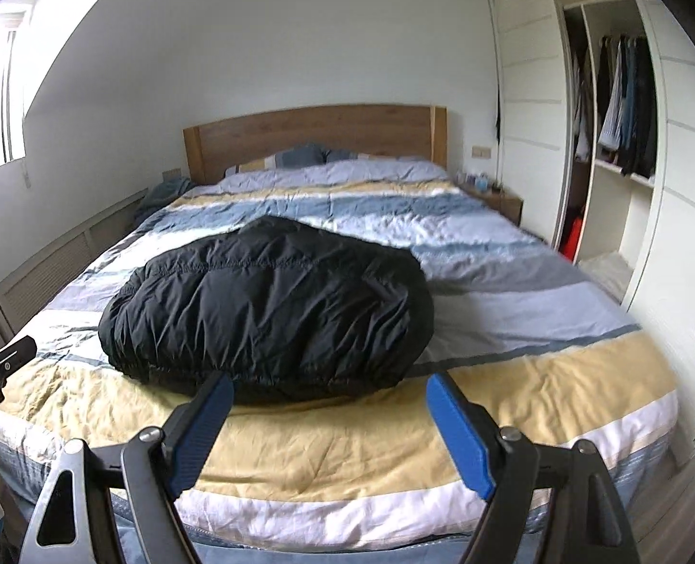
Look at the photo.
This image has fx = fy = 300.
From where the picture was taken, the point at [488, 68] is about 5.2 feet away.
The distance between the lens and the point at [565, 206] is 4.5 feet.
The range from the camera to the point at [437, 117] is 5.7 feet.
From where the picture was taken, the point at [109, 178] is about 4.6 feet away.
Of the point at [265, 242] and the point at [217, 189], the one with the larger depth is the point at [217, 189].
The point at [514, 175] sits 6.0 feet from the camera.
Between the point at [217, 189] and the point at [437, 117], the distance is 5.0 feet.
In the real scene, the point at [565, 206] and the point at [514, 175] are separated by 1.9 feet, point to point.
